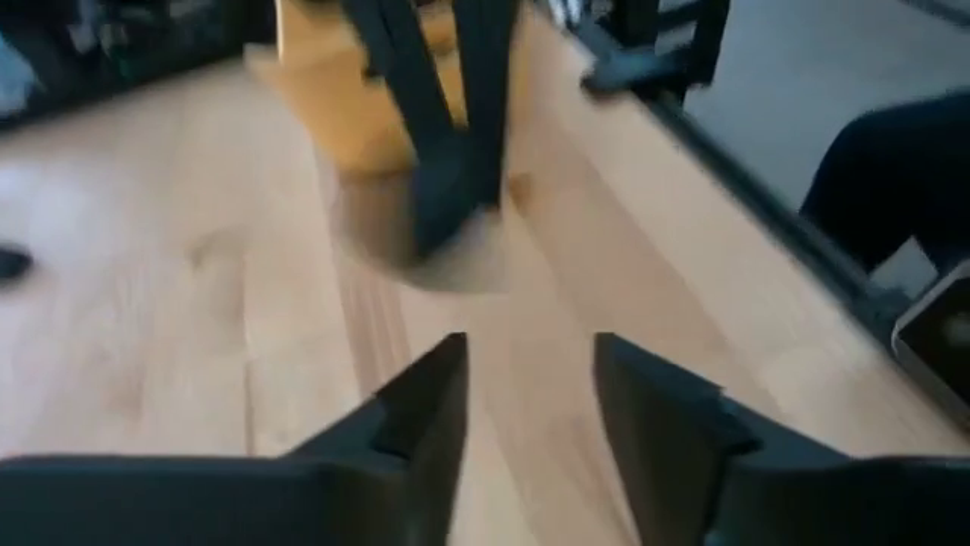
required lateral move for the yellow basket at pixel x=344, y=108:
Left.
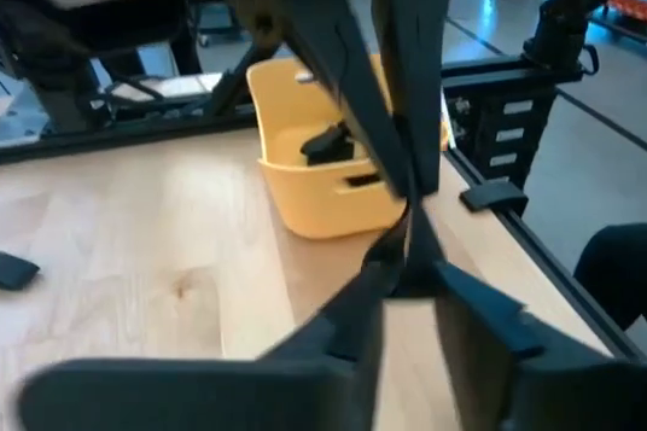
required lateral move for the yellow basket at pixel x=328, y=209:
Left.
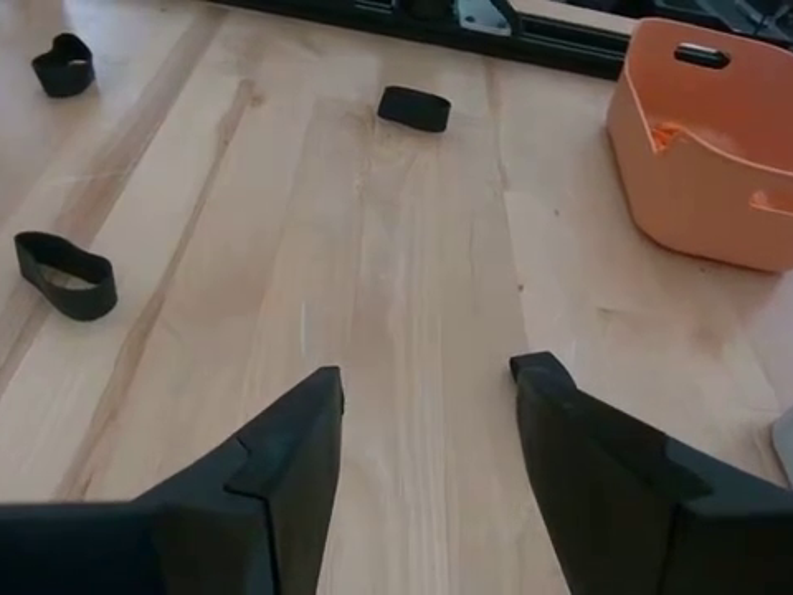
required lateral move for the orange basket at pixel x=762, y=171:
Right.
